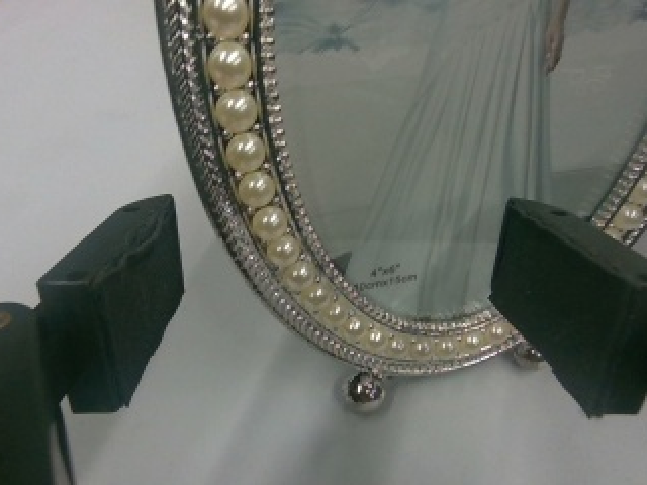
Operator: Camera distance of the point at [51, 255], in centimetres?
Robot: Roughly 15.8cm
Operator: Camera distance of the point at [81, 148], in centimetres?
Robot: Roughly 19.4cm
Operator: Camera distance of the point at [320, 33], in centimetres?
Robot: Roughly 8.3cm
